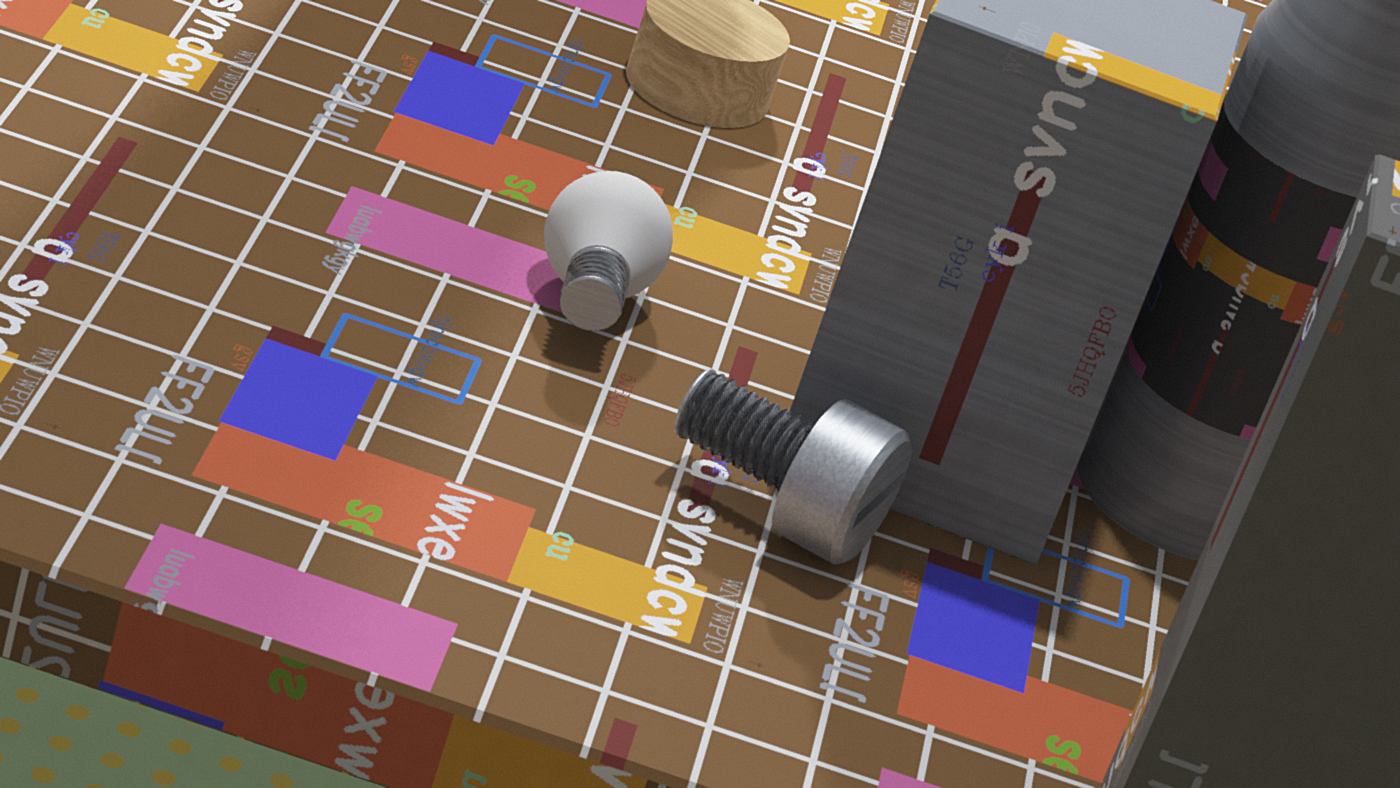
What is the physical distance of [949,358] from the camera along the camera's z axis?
3.022ft

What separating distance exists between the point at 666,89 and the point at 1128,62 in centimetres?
23.6

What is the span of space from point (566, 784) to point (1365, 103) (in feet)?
0.85

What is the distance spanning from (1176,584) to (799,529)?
0.11 metres

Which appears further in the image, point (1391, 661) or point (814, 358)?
point (814, 358)

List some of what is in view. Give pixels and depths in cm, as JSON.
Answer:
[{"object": "bolt", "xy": [803, 462], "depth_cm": 89.9}, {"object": "box", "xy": [1016, 243], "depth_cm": 90.1}]

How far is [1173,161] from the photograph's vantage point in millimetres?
881

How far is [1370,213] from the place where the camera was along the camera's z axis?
0.76 m

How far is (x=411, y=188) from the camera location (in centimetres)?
101.5

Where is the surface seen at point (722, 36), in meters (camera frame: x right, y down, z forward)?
(0.007, -0.107, 1.093)

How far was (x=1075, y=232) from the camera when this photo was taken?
35.27 inches

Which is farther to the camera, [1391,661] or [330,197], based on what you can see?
[330,197]

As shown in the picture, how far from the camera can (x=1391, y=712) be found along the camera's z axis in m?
0.80

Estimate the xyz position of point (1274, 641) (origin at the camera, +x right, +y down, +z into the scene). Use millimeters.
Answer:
(126, 54, 799)

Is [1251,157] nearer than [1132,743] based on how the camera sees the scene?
No

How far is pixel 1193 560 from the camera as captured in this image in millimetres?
968

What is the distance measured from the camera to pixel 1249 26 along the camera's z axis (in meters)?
1.27

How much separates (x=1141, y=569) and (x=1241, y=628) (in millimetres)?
158
